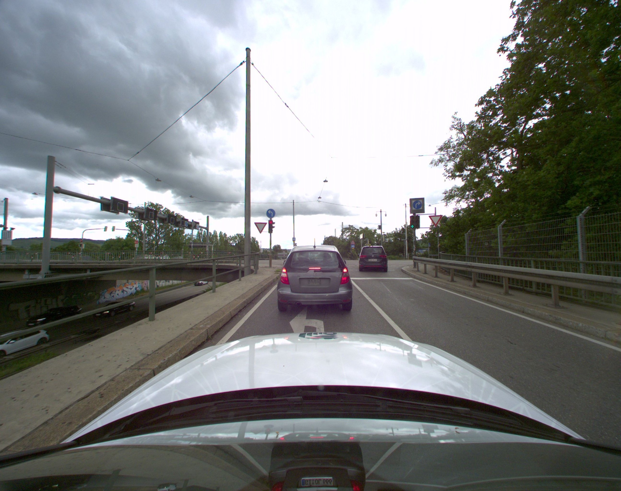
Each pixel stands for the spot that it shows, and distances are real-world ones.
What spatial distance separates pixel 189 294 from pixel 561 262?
1986 inches

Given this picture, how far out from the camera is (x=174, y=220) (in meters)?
30.7

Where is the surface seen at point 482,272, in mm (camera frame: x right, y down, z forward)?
(5318, 880, 7368)

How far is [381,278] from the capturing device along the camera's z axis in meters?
11.1

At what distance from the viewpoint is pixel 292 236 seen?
43.6 m

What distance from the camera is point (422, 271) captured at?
41.1 feet

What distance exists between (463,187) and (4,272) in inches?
1418

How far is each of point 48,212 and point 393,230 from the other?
4997 cm

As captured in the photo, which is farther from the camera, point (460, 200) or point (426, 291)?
point (460, 200)

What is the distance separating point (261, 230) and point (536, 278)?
523 inches

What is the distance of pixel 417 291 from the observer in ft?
25.5

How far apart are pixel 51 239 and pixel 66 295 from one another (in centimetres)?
2206

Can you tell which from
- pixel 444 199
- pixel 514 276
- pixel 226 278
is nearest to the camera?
pixel 514 276

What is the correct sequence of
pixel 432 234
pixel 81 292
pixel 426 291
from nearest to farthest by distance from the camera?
pixel 426 291 → pixel 81 292 → pixel 432 234

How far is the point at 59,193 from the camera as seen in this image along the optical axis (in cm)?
1735

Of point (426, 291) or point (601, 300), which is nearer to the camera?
point (601, 300)

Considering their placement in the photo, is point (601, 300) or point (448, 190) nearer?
point (601, 300)

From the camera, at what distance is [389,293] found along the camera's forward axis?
7451 mm

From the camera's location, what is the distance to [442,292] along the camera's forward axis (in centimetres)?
751

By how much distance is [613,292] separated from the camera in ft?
13.4

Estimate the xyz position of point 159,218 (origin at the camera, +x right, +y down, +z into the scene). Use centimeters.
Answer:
(-1932, -316, 2898)

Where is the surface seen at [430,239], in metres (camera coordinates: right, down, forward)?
(23.04, -0.87, 46.38)

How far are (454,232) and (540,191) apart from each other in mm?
5494
